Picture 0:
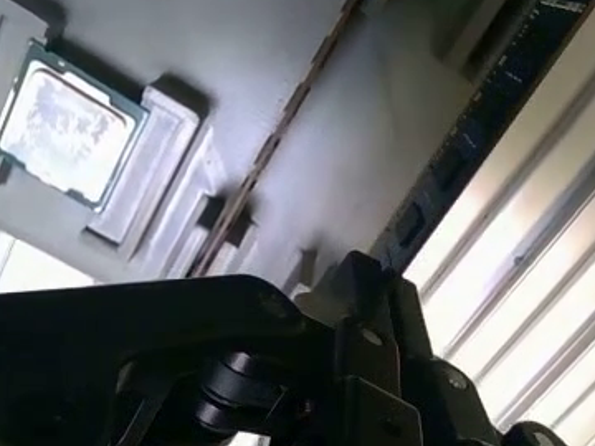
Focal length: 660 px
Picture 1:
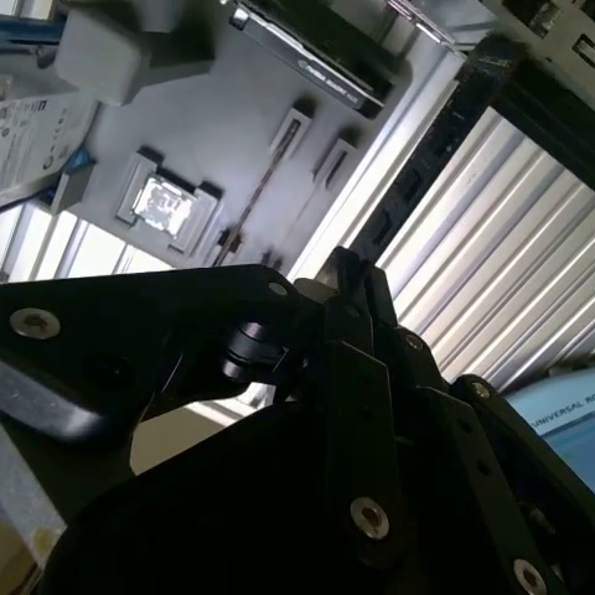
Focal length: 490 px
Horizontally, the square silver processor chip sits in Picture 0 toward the left.
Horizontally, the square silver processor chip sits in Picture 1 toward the left.
